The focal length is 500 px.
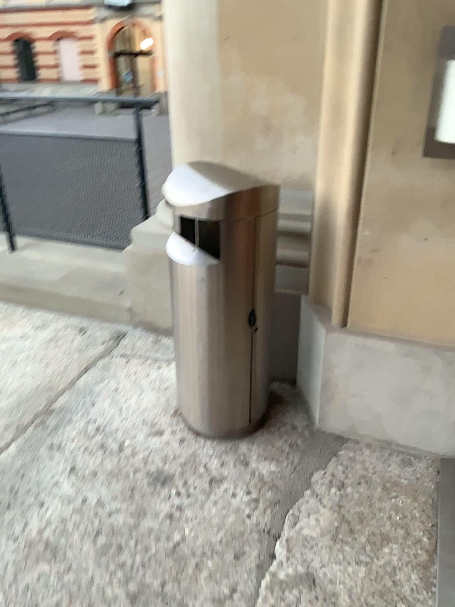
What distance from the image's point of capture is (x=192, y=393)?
1.99m

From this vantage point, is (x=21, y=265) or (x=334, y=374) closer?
(x=334, y=374)

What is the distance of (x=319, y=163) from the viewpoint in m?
1.86

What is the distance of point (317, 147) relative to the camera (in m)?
1.86

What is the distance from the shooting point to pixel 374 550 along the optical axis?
5.24ft

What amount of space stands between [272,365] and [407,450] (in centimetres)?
66

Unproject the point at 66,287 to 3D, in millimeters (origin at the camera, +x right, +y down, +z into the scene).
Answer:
(-957, -60, 3004)

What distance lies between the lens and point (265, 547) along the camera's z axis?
1610 millimetres

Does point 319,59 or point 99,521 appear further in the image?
point 319,59

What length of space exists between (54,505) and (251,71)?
1.76m

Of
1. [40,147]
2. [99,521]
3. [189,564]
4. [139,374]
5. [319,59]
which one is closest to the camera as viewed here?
[189,564]

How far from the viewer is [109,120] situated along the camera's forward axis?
286 cm

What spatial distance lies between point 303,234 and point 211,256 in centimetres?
55

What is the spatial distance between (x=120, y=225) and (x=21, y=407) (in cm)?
131

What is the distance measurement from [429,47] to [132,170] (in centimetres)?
187

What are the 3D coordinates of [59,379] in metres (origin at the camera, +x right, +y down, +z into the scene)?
(-0.80, 0.39, 2.41)

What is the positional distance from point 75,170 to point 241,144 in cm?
140

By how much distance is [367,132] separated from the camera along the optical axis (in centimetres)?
155

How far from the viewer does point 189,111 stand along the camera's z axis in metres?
2.34

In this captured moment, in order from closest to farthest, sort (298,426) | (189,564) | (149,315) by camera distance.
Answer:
(189,564) < (298,426) < (149,315)

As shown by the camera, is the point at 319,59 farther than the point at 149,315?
No

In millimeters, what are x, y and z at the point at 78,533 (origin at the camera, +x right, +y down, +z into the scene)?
(-492, 784, 1667)

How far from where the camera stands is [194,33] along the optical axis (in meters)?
2.16
